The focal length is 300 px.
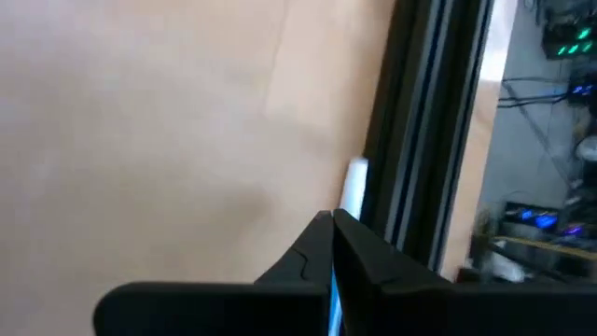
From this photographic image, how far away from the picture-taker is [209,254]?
11.3 cm

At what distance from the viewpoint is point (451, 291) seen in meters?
0.036

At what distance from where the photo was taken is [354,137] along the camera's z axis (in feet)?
0.535

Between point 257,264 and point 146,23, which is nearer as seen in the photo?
point 146,23

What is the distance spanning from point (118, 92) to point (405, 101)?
0.489ft

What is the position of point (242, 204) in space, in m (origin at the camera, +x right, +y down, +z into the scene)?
(-0.023, 0.014, 0.121)

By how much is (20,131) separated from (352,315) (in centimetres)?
9.4

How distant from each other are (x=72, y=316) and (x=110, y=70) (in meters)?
0.070

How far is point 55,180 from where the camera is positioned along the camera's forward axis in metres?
0.078

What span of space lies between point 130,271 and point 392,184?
0.436 feet

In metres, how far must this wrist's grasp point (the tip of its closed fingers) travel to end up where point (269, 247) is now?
0.037

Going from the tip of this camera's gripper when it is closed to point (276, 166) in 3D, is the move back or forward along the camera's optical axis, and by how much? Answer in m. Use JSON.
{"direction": "forward", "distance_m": 0.021}

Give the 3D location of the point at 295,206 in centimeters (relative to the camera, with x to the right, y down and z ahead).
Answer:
(-0.2, 1.7, 14.0)

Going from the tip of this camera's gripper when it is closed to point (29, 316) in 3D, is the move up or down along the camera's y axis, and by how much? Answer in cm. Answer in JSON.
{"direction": "down", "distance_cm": 2.0}

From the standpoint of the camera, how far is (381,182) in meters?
0.174

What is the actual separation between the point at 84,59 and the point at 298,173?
8.8 centimetres

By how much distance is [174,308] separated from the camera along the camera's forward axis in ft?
0.118

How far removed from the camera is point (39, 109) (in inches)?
2.90

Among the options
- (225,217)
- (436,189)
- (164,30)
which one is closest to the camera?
(164,30)

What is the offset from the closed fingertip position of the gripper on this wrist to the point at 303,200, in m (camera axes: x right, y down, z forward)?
(-0.009, -0.004, 0.034)

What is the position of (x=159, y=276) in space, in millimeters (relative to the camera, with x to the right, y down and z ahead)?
(-47, 36, 101)

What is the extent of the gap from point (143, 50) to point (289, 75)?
5.7 centimetres

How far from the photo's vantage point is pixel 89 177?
0.272ft

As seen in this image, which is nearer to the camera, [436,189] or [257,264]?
[257,264]

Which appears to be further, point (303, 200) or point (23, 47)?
point (303, 200)

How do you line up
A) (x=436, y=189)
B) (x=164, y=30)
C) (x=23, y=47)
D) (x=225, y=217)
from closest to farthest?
(x=23, y=47), (x=164, y=30), (x=225, y=217), (x=436, y=189)

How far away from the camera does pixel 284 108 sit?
0.128m
